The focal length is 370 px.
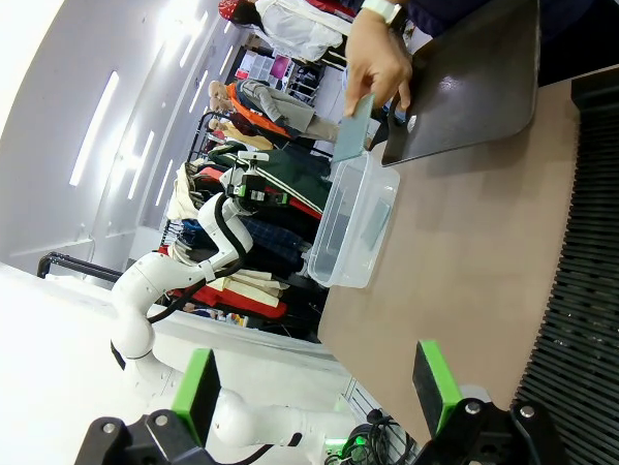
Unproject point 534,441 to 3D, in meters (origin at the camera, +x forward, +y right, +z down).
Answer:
(0.084, 0.067, 0.061)

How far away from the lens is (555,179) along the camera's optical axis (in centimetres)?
42.0

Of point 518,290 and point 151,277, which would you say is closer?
point 518,290

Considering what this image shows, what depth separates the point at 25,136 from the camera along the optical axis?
1.80 meters

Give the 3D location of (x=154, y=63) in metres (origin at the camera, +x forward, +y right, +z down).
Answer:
(4.057, -1.927, -2.125)

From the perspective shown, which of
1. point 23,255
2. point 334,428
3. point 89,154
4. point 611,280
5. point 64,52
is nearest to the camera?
point 611,280

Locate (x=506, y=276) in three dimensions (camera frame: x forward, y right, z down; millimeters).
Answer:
(464, 273, 59)

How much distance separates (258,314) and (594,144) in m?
1.97

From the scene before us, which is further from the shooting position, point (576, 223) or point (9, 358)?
point (9, 358)

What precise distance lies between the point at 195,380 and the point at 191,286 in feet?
2.84

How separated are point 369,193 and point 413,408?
1.509 feet

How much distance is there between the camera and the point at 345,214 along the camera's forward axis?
38.63 inches

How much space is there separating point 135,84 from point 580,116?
435.2 cm

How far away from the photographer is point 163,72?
466.5 cm

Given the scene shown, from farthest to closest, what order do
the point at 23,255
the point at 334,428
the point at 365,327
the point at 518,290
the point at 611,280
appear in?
the point at 23,255
the point at 334,428
the point at 365,327
the point at 518,290
the point at 611,280

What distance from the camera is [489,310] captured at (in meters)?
0.47

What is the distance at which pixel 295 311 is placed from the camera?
220.2cm

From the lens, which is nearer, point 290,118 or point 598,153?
point 598,153

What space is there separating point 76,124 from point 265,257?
2.02 meters

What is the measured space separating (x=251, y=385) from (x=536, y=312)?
177.5 centimetres

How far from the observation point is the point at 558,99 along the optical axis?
0.43 m

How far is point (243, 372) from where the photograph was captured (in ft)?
6.19

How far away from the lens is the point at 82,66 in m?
2.25
